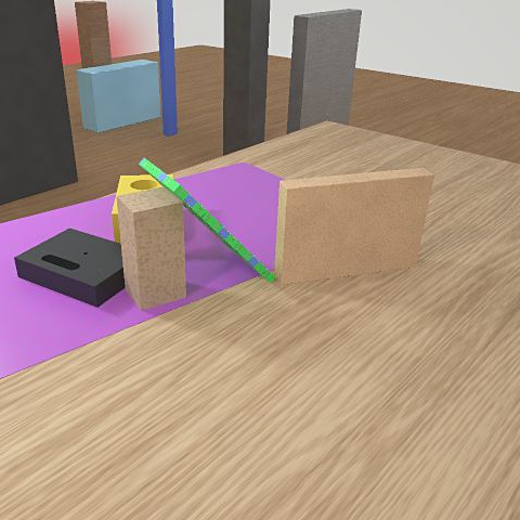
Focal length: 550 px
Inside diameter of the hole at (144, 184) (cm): 4.1 centimetres
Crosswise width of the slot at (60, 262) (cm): 1.7 centimetres
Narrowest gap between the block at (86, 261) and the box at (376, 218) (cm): 16.5 centimetres
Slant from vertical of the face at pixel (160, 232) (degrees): 0°
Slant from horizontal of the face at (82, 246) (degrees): 0°
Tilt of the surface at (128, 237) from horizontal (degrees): 90°
